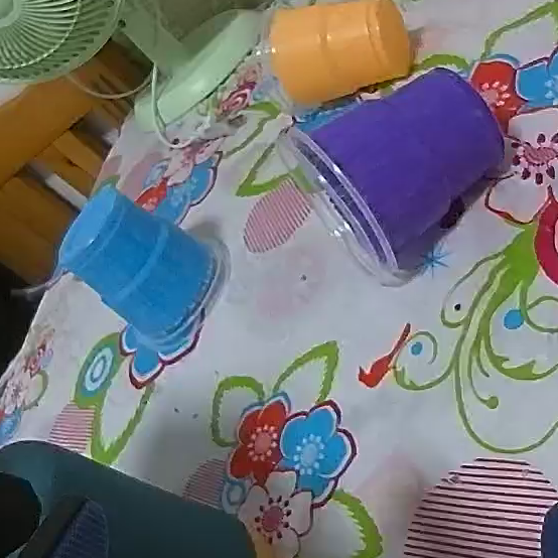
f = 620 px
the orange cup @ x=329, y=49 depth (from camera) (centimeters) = 33.9
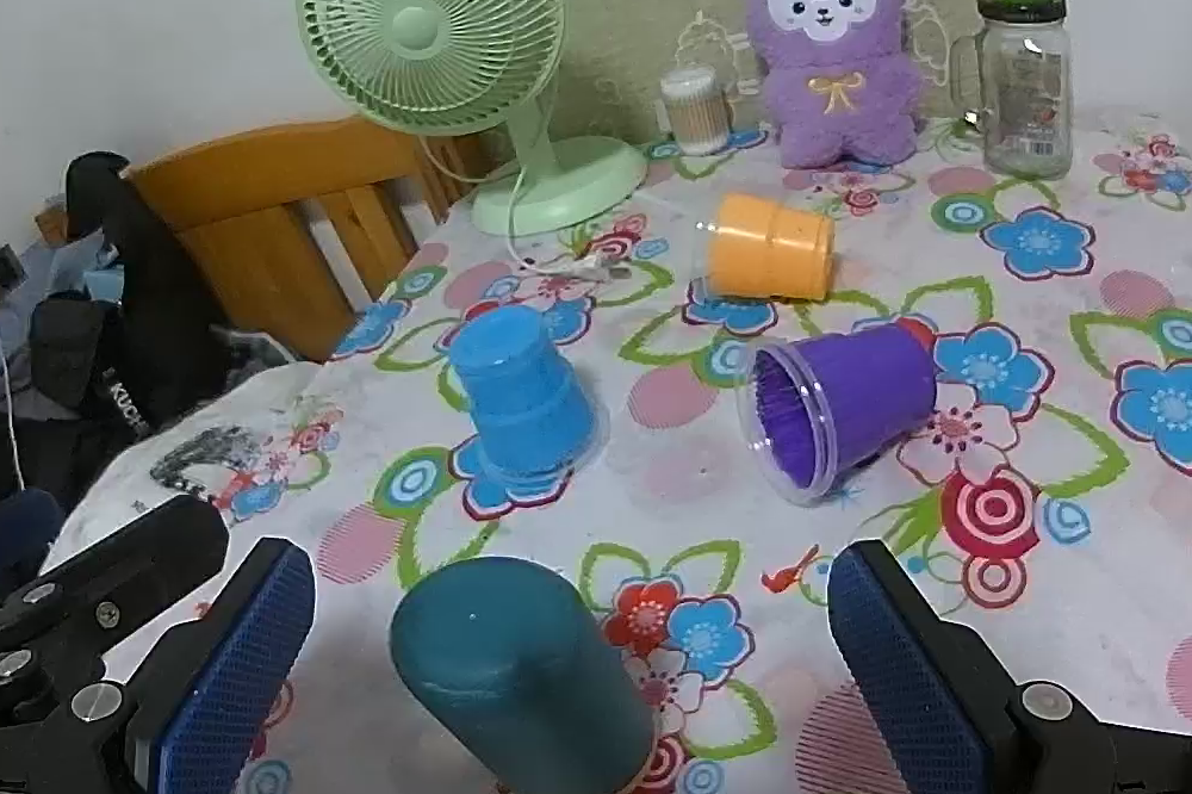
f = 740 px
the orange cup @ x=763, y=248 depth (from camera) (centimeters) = 42.6
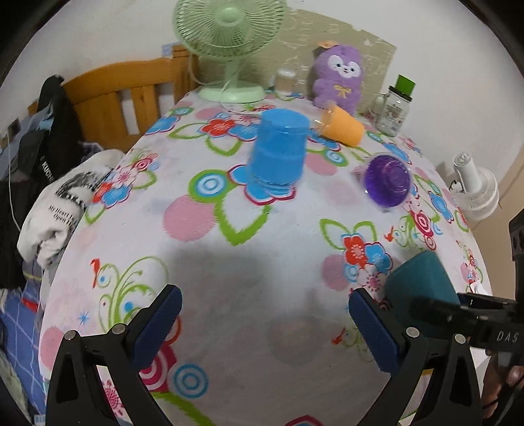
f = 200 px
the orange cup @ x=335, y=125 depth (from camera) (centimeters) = 29.3
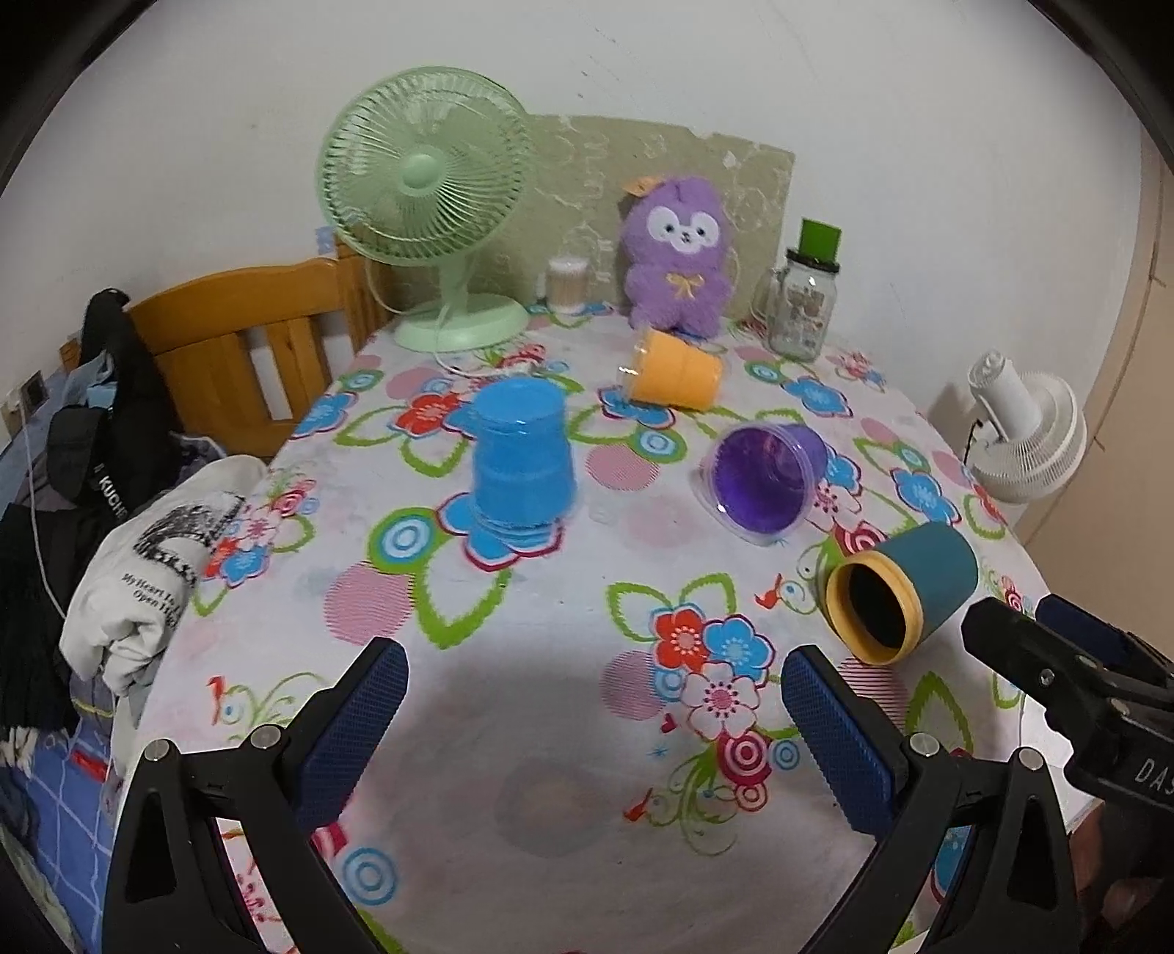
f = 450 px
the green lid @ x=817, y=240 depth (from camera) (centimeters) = 41.7
